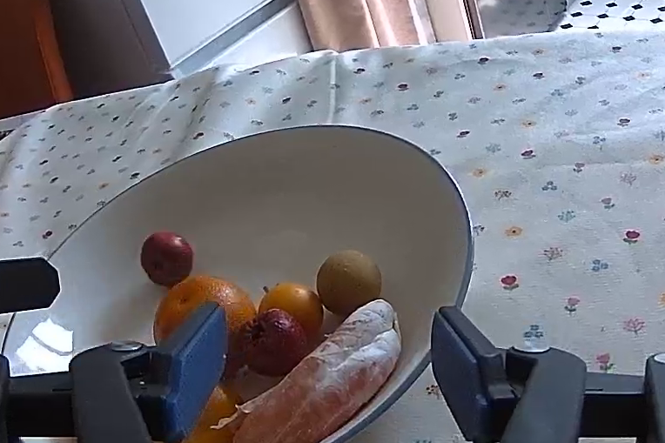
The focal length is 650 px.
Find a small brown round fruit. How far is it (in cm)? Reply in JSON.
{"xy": [348, 279], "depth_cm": 24.5}
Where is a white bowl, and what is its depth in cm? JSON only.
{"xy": [261, 204], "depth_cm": 32.4}
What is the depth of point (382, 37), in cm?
132.2
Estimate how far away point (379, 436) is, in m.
0.214
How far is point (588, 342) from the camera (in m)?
0.216
